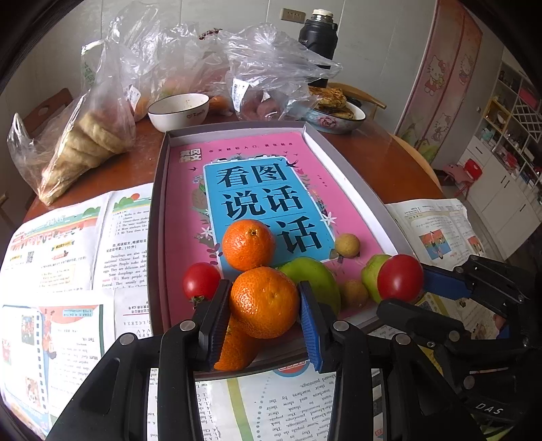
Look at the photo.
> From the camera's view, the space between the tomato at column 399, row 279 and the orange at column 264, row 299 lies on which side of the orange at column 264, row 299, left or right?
right
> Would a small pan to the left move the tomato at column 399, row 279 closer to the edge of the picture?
yes
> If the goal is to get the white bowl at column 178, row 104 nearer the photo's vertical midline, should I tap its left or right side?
left
